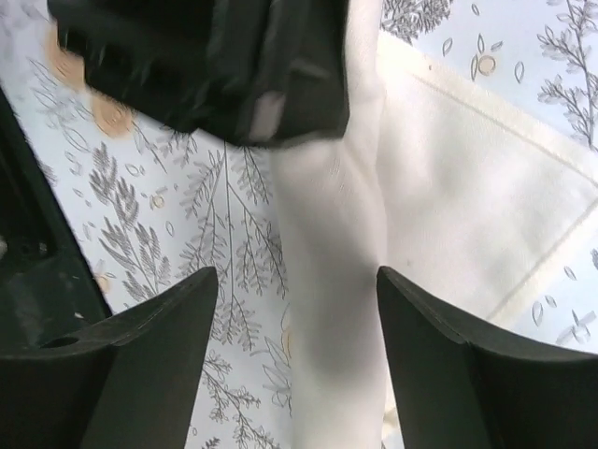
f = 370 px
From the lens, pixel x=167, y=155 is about 20.3 cm away.
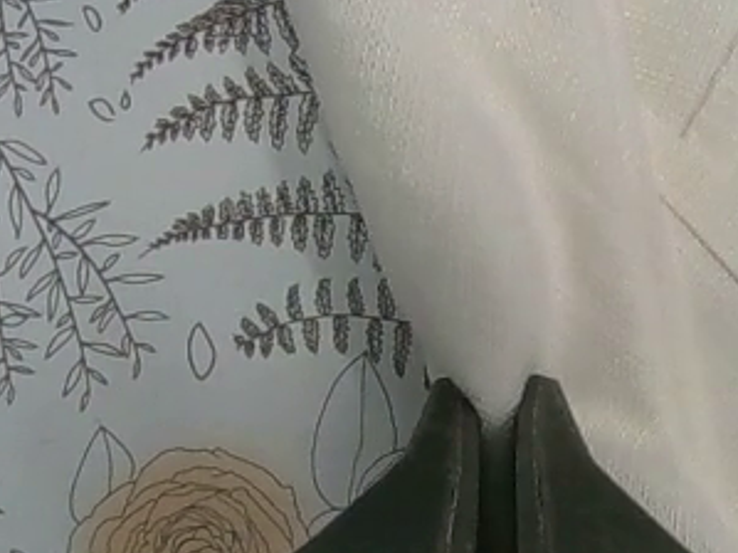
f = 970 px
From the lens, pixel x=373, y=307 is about 16.6 cm away.
